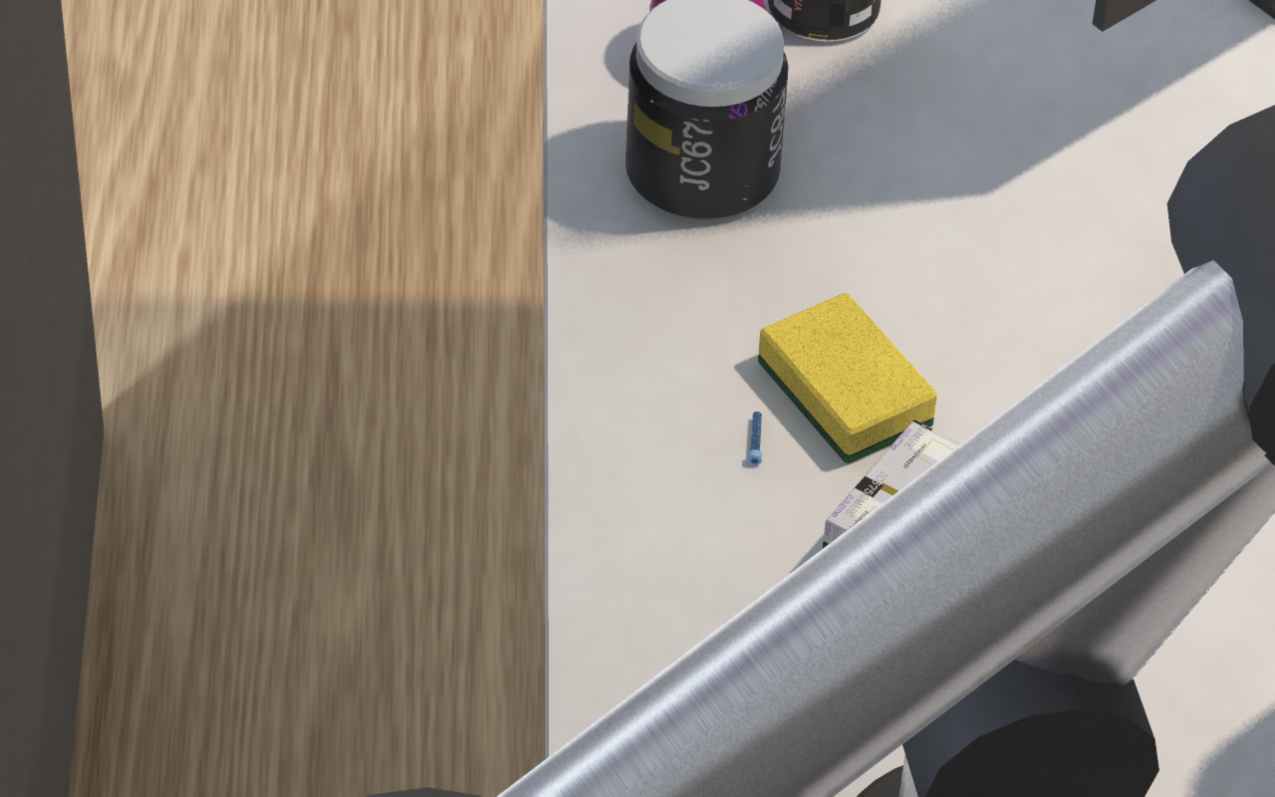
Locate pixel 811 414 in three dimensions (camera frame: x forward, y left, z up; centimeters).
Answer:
(209.5, -9.2, -0.9)

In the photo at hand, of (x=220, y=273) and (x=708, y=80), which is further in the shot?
(x=220, y=273)

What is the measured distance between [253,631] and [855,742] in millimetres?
1374

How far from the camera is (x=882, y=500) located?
2021 millimetres

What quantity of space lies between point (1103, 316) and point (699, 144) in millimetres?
239

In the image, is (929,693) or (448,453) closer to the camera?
(929,693)

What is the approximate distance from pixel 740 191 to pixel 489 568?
81.8 centimetres

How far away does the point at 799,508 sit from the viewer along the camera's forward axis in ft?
6.753

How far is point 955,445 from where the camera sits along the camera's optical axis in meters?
2.048

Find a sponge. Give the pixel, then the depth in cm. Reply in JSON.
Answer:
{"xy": [846, 377], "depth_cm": 208.7}

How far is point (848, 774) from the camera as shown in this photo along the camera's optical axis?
1.588 metres

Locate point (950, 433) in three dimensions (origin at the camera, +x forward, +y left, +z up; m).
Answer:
(2.097, -0.166, -0.019)

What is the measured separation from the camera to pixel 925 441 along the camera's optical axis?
2049mm

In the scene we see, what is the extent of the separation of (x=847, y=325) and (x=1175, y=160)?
252 millimetres

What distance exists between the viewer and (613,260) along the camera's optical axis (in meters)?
2.176

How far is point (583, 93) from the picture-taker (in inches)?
89.19

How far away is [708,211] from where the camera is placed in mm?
2188

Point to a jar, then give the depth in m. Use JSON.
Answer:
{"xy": [706, 107], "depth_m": 2.136}

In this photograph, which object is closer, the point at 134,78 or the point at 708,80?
the point at 708,80
